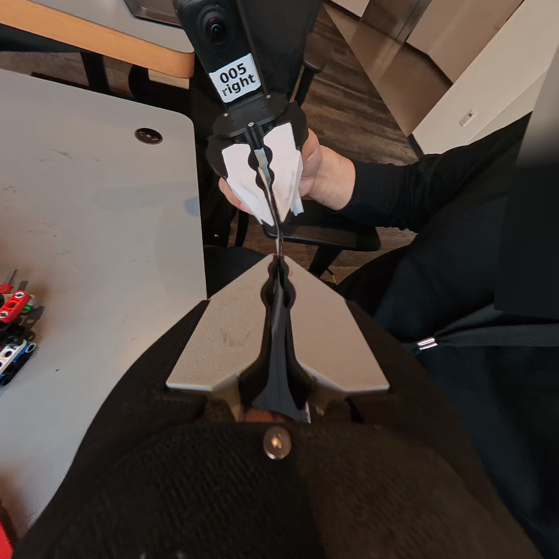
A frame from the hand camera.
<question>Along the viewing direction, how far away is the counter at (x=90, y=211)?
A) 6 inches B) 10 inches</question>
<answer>B)</answer>
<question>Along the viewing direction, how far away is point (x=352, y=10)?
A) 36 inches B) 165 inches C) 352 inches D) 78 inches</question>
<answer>B)</answer>
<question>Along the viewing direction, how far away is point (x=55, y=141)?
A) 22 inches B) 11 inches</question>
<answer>B)</answer>
